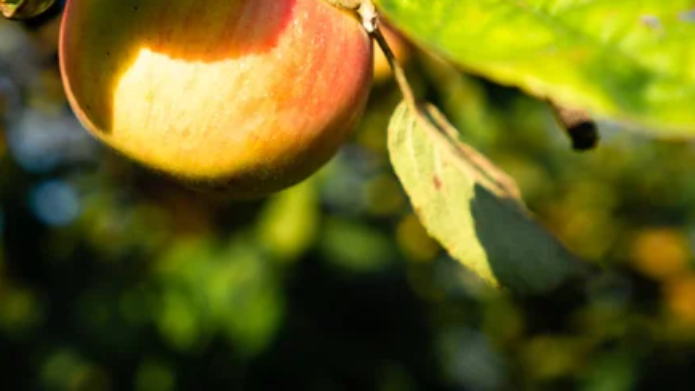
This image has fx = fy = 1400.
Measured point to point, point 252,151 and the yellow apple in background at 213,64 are 2 centimeters apart.
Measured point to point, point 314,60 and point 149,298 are 63 centimeters apart.
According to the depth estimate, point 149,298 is 91 centimeters from the camera.
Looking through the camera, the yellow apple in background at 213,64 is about 30 centimeters away.
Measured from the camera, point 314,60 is 31 centimeters away.
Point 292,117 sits 31 centimeters from the camera.
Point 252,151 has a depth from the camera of 31 centimeters.
